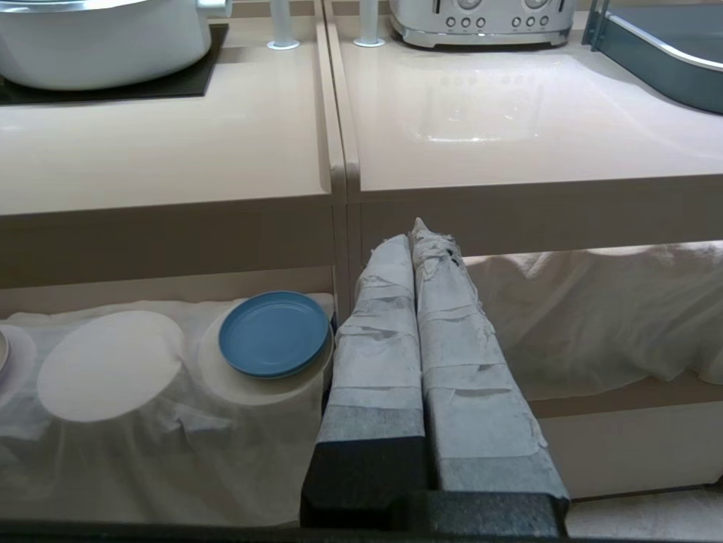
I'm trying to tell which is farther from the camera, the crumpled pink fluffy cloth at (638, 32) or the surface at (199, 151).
I can't spot any crumpled pink fluffy cloth.

Where along the depth axis is the surface at (471, 86), counting from the camera, in millimetres?
Its depth is about 702 millimetres.

